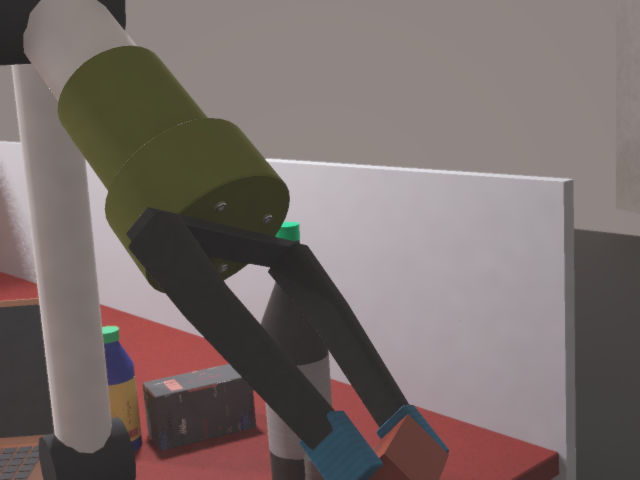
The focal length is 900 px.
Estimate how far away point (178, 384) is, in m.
1.176
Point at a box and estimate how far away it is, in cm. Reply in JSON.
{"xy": [198, 406], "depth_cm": 116.6}
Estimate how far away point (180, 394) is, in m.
1.153
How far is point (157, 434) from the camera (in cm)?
115.7
